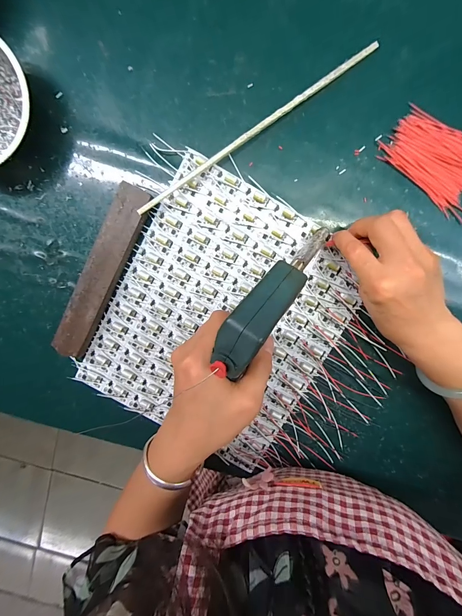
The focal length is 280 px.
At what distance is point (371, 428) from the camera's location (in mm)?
334

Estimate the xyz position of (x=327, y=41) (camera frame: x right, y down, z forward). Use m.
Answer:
(0.093, -0.258, 0.272)

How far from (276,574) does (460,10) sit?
0.501m

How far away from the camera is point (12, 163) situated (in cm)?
30.2

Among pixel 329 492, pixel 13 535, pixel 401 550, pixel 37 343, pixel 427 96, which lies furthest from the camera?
pixel 13 535

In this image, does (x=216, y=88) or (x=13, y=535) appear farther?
(x=13, y=535)

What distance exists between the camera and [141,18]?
27.7 cm

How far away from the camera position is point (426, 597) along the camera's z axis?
0.574 ft

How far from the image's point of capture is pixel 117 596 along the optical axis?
23.6 cm

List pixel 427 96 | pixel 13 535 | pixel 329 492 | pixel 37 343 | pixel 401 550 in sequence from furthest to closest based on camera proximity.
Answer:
pixel 13 535 → pixel 37 343 → pixel 427 96 → pixel 329 492 → pixel 401 550

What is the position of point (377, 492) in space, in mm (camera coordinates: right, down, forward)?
(134, 169, 258)

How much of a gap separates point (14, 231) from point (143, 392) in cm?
23.6

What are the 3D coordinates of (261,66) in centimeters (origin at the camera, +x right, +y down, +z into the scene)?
(3.1, -24.0, 27.9)

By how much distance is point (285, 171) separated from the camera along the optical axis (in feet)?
0.966

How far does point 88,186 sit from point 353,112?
0.286 meters

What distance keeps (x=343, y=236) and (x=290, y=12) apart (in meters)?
0.220

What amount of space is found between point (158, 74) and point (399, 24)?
23.6 centimetres

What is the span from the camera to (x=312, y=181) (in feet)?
0.970

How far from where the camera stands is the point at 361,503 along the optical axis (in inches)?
9.29

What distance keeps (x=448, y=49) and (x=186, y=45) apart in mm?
253

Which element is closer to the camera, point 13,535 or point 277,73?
point 277,73

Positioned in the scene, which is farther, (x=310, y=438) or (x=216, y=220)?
(x=310, y=438)

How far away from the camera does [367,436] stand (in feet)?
1.098
